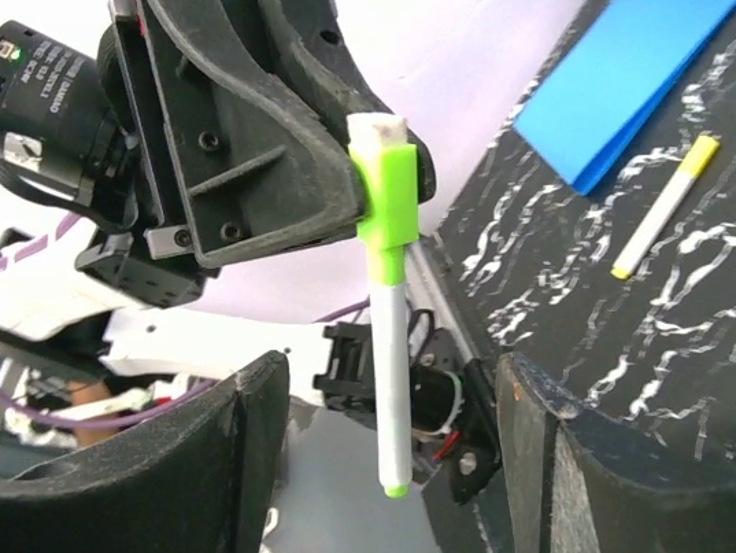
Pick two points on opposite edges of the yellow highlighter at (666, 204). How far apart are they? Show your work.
True span ~ 12.4 cm
Opposite edges: (617, 278), (711, 137)
Span in the image = sqrt((711 - 617)**2 + (278 - 137)**2) = 169 px
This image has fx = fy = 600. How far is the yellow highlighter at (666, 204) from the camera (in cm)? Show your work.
Distance from the camera = focal length * true span / span in the image = 600 * 12.4 / 169 = 44.0 cm
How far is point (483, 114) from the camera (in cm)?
76.0
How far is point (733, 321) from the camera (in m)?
0.38
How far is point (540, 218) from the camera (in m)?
0.59
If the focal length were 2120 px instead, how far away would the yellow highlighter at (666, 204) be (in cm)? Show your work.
Distance from the camera = focal length * true span / span in the image = 2120 * 12.4 / 169 = 155.6 cm
